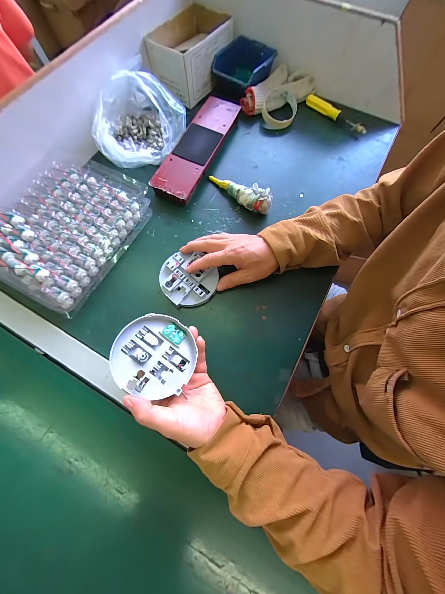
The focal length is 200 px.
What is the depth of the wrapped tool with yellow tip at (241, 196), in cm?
40.9
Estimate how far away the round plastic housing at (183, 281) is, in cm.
35.7
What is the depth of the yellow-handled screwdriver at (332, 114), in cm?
49.1
